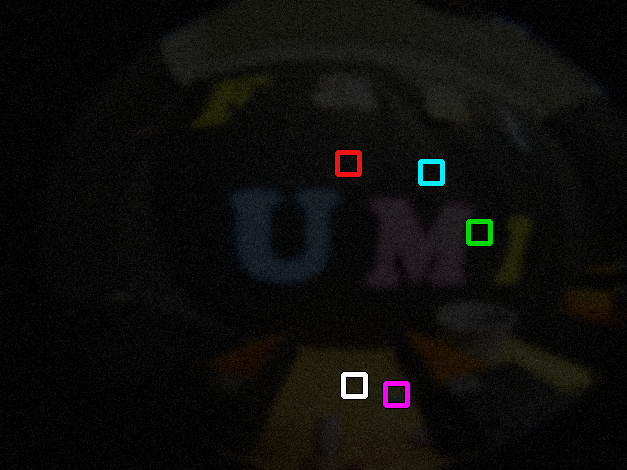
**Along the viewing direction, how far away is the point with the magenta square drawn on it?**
About 37.1 cm.

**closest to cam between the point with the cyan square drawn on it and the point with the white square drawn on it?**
I'd say the point with the white square drawn on it.

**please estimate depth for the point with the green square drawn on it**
It's 54.4 cm away.

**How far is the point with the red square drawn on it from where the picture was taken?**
The depth is 56.6 cm.

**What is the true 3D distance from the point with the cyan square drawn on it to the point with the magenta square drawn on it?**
Estimated: 75.7 cm.

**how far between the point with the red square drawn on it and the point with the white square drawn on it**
Around 73.8 cm.

